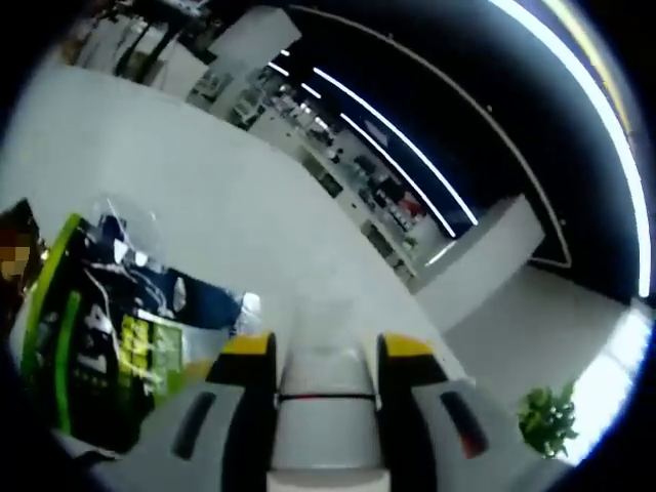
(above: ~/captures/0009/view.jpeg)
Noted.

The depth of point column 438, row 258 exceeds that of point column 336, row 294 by 2.418 metres.
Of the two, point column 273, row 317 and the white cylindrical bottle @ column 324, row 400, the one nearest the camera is the white cylindrical bottle @ column 324, row 400.
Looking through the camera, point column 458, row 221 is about 4.261 metres away.
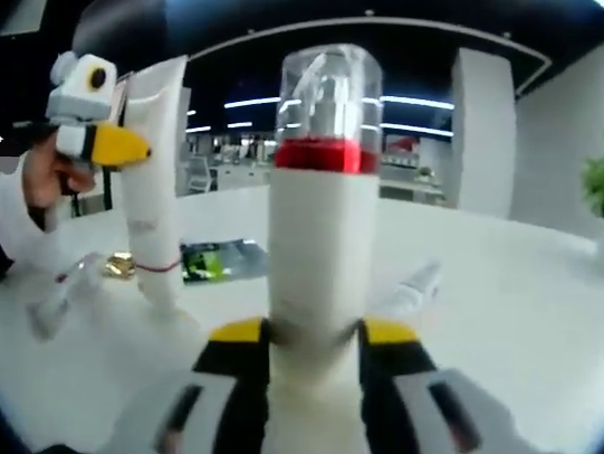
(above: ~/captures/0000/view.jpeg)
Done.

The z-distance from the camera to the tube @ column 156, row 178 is 0.126 metres.
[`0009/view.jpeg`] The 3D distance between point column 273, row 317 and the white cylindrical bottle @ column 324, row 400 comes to 0.116 metres.
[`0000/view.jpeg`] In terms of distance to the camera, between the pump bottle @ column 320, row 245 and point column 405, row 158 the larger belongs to point column 405, row 158.
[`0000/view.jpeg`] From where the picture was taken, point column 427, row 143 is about 4.423 metres away.
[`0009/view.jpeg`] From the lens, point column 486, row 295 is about 2.093 metres away.
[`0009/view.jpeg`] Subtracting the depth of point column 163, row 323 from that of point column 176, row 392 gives -0.022 metres.
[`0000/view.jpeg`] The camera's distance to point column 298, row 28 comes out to 2.156 metres.
